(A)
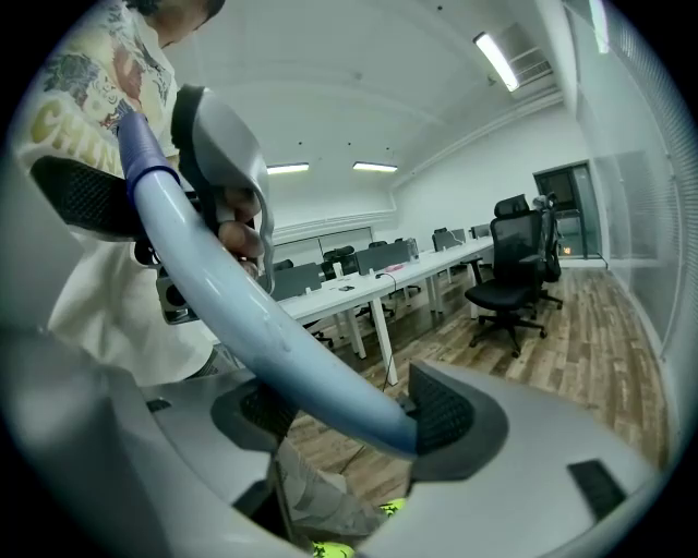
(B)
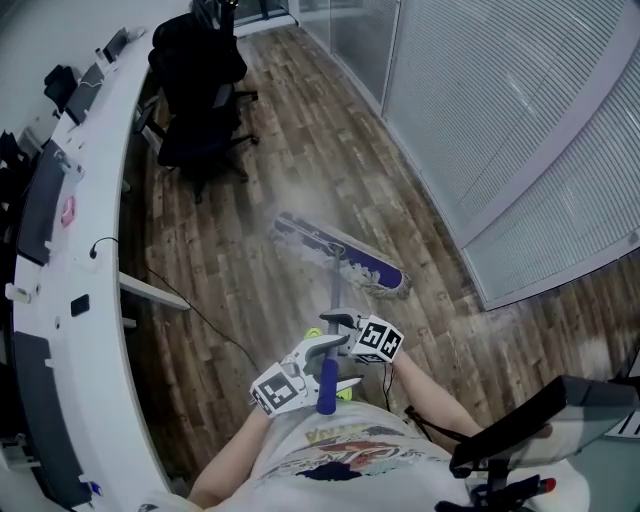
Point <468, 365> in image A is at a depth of 1.0 m.
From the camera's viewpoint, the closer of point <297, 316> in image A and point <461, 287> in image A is point <297, 316> in image A.
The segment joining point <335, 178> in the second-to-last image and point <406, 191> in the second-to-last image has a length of 2.2 m.
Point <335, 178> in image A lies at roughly 4.1 m from the camera.
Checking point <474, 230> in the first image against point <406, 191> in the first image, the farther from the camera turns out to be point <406, 191> in the first image.
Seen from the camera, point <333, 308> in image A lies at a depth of 0.9 m.
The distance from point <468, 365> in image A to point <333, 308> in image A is 1.1 m.
